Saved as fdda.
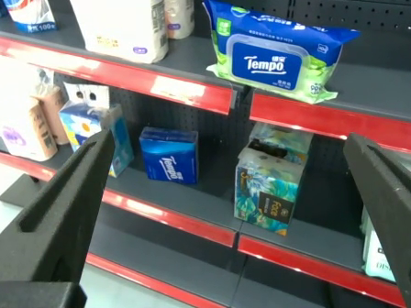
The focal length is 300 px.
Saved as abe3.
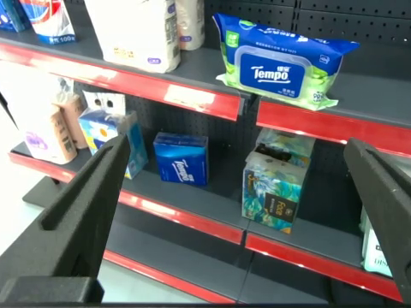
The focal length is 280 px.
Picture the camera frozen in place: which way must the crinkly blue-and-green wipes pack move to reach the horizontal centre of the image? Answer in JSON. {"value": "left"}
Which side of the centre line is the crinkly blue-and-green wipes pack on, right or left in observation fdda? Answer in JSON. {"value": "right"}
